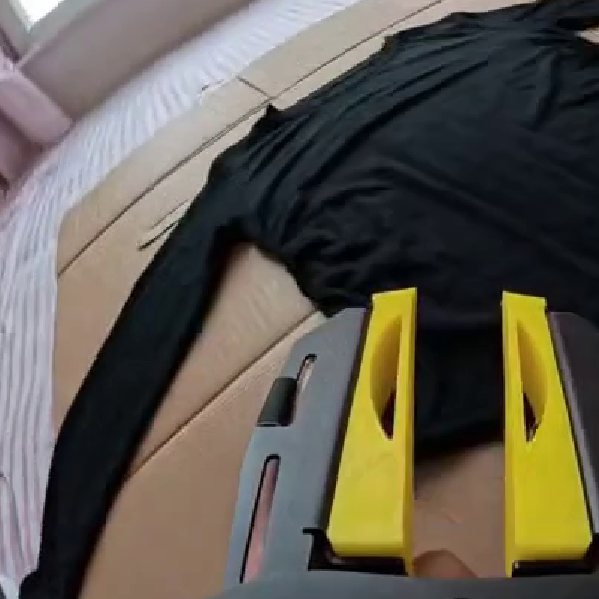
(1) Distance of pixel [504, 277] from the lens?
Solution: Approximately 0.355 meters.
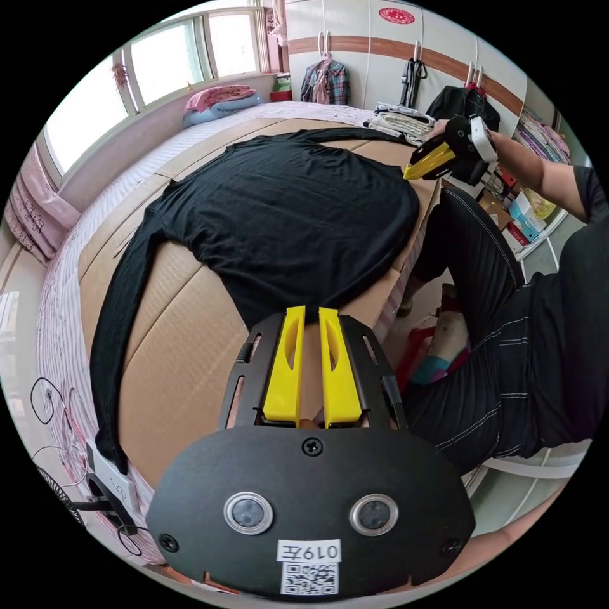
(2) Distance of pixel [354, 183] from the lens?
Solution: Approximately 0.415 meters.
